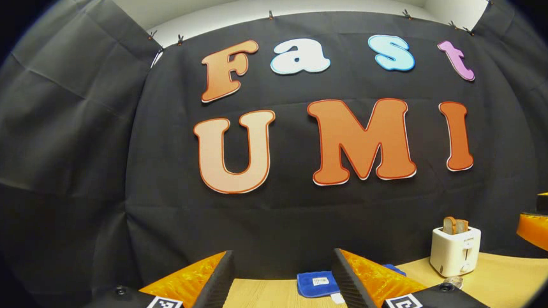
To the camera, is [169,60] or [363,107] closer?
[363,107]

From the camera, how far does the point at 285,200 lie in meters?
0.66

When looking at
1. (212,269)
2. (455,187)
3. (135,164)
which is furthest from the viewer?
(135,164)

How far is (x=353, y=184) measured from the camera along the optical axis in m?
0.63

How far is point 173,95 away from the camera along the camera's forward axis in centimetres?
78.3

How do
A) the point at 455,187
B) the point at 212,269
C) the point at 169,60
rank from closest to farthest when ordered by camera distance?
the point at 212,269
the point at 455,187
the point at 169,60

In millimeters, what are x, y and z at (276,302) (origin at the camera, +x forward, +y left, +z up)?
(440, -3, -483)

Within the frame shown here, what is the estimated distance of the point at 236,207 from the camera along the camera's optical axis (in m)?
0.67

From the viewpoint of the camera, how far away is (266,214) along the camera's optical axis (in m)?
0.65

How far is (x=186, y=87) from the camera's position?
31.06 inches

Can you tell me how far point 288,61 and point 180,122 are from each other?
0.51 m

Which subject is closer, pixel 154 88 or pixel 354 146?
pixel 354 146

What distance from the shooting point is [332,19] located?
0.75 metres

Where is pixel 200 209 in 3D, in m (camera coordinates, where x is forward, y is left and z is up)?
(0.677, 0.266, -0.223)

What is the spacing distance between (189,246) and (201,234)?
82mm

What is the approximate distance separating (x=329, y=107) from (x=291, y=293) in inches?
28.25

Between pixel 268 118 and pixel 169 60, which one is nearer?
pixel 268 118

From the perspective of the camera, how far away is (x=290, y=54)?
734 mm

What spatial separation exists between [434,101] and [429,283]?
2.416ft

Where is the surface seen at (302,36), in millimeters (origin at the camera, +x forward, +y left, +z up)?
(756, -120, 591)

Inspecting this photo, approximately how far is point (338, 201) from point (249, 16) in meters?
1.11

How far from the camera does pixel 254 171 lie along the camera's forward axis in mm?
682

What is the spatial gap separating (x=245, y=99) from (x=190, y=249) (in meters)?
0.69
